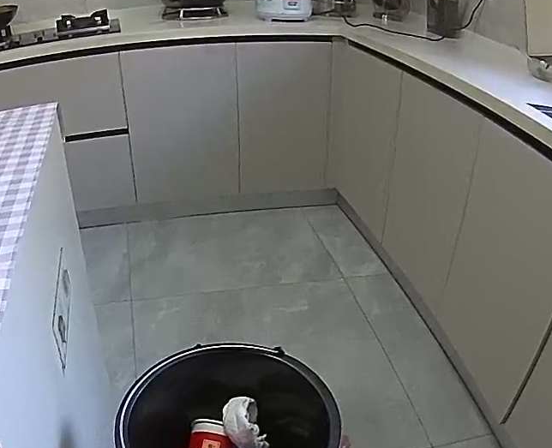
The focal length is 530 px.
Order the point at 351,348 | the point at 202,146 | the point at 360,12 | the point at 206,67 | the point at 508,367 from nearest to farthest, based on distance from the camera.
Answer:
the point at 508,367 → the point at 351,348 → the point at 206,67 → the point at 202,146 → the point at 360,12

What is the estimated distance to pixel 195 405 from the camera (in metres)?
0.634

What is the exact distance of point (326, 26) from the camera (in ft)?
6.631

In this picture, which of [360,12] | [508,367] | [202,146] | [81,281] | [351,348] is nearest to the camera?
[81,281]

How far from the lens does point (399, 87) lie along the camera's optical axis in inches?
66.24

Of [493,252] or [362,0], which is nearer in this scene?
[493,252]

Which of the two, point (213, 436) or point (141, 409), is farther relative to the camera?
point (213, 436)

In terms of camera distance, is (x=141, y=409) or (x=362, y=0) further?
(x=362, y=0)

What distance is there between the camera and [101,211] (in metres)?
2.151

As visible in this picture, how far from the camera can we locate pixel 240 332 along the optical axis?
1.656m

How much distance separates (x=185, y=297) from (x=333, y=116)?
3.298 ft

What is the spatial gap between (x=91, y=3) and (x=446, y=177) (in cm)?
173.7

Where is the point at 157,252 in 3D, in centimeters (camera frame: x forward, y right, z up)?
(202.6, -46.4, -10.9)

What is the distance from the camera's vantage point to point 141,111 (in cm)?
198.2

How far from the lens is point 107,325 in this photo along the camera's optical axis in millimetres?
1634

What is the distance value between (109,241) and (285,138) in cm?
85.2

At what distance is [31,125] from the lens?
0.744 meters

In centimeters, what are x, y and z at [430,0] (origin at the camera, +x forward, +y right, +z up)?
(210.2, 71.9, 98.7)

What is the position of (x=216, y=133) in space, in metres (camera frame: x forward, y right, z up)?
(2.123, -0.229, 0.371)

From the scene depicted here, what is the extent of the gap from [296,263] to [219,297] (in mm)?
362

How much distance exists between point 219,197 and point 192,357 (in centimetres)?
169.9

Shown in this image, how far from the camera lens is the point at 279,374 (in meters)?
0.616

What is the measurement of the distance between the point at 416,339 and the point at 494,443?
453 mm
